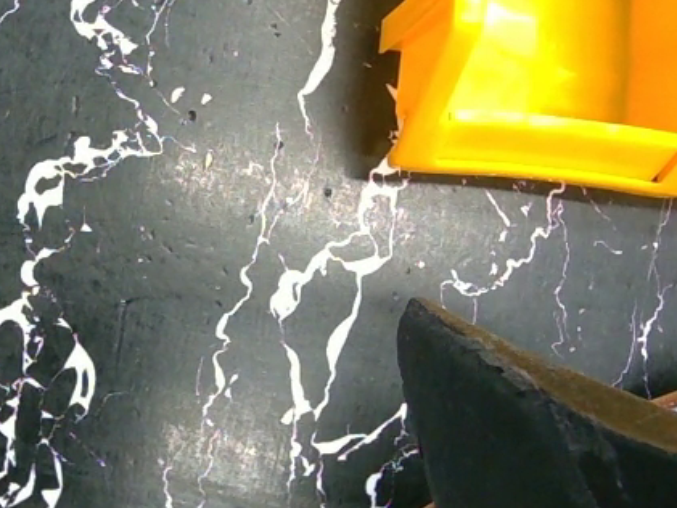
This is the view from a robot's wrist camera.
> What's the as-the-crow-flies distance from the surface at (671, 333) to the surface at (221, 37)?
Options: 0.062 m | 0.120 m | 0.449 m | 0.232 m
0.232 m
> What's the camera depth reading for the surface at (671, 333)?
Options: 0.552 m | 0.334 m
0.334 m
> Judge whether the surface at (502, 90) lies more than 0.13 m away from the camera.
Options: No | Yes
Yes
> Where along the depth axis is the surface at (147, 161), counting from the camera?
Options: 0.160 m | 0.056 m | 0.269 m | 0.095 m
0.269 m
